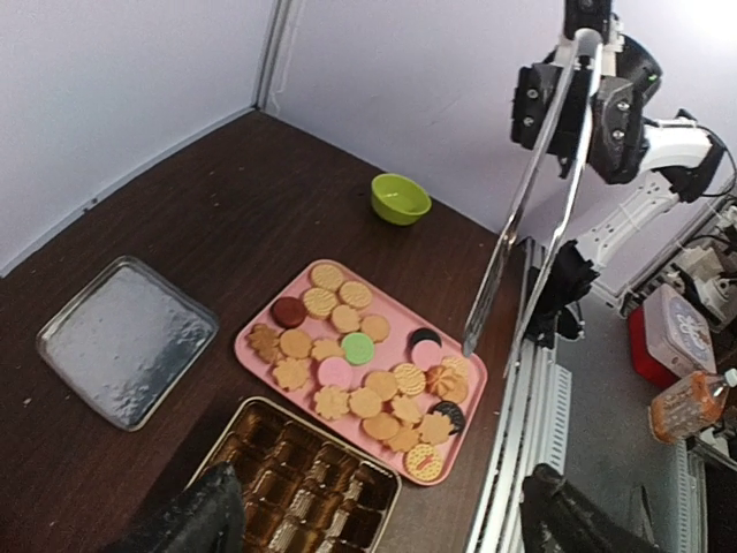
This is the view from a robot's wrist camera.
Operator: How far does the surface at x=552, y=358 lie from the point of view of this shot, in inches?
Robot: 24.6 in
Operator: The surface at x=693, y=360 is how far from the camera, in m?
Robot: 0.594 m
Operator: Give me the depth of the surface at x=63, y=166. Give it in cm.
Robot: 42.1 cm
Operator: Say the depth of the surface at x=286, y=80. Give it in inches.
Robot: 32.5 in
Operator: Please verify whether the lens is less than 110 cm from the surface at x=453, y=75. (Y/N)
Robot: Y
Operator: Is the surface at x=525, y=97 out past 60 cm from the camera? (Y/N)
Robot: N
